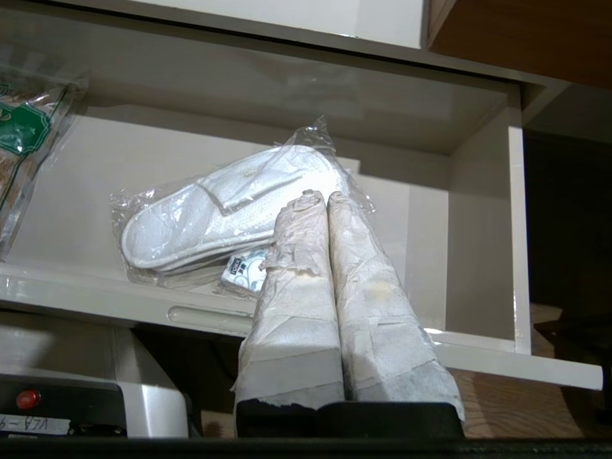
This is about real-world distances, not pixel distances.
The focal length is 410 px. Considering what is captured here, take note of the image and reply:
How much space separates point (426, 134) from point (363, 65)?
0.15 meters

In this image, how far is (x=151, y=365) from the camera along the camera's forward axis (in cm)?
59.8

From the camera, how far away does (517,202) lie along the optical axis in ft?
1.35

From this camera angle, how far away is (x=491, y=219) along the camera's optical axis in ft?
1.46

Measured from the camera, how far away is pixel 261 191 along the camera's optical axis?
1.491 ft

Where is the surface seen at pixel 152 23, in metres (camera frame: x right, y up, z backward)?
(-0.156, 0.209, -0.410)

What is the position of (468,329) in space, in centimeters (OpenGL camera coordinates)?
(17.9, -11.1, -45.7)

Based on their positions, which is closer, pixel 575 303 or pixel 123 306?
pixel 123 306

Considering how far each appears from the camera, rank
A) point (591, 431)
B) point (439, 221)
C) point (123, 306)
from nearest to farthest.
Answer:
point (123, 306) < point (439, 221) < point (591, 431)

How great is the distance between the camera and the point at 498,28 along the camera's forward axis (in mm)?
347

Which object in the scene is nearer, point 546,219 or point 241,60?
point 241,60

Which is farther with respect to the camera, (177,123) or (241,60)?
(177,123)

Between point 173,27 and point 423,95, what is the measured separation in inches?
10.77

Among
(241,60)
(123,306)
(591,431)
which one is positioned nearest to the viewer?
(123,306)

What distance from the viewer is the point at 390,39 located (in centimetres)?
38.6

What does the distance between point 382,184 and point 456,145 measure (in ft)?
0.35

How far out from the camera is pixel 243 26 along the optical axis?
388mm

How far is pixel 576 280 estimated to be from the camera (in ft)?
3.16

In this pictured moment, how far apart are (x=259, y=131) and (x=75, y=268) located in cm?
29.2

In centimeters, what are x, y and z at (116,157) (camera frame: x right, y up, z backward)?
(-25.0, 9.6, -53.4)

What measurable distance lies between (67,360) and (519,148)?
64.7 centimetres

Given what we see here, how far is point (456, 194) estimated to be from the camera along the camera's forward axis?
53.6 cm

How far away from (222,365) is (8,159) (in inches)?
21.15
